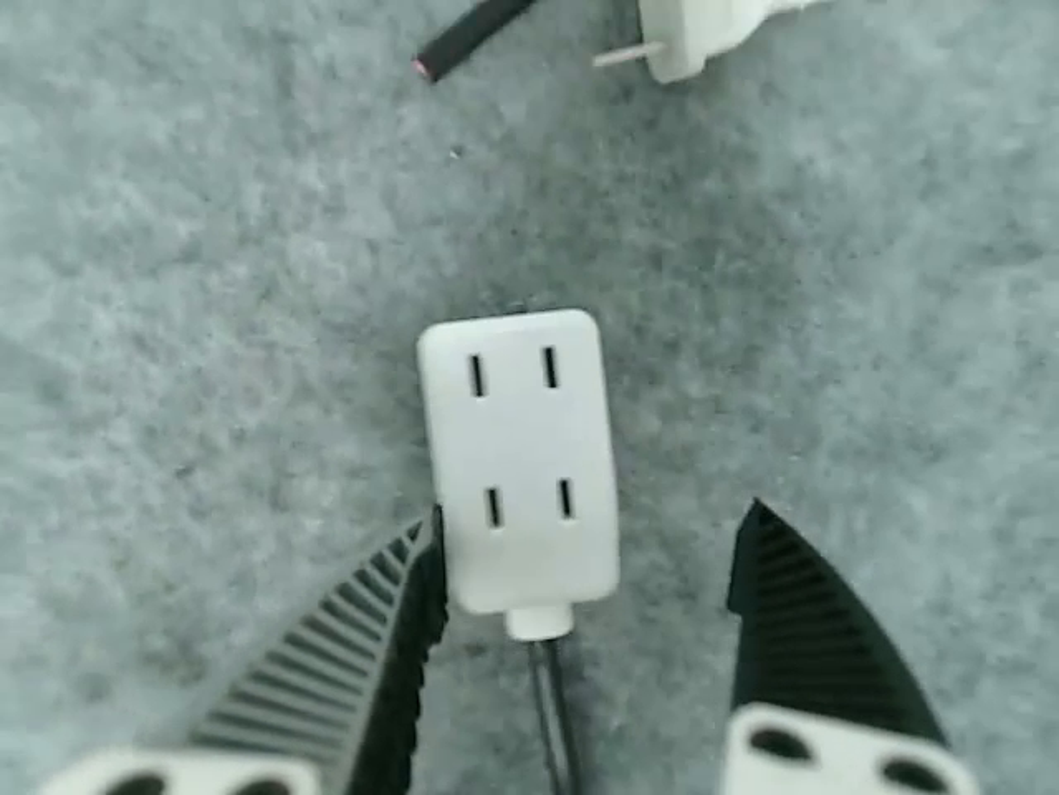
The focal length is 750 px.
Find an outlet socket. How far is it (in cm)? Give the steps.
Position in the image: (517, 456)
Edge pixels: (505, 317), (541, 638)
Size in the image = sqrt((541 - 505)**2 + (638 - 317)**2) = 323 px
Physical size ~ 5.7 cm
Distance = focal length * physical size / size in the image = 750 * 5.7 / 323 = 13.2 cm
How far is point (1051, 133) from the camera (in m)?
0.14
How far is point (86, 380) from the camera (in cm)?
12.6
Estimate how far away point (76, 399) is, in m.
0.13
